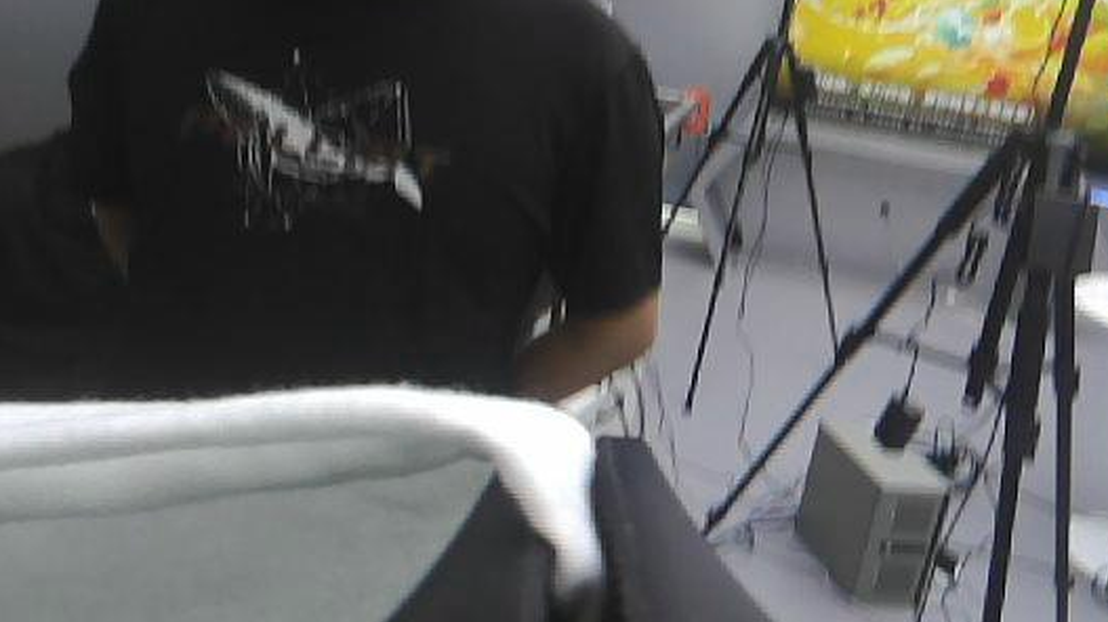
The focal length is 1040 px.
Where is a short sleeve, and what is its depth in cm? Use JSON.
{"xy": [606, 211], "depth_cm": 75.1}
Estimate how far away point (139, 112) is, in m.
0.714
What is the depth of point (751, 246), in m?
4.649
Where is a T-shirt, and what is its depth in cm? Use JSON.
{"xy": [354, 169], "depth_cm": 69.3}
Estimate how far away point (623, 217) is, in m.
0.757
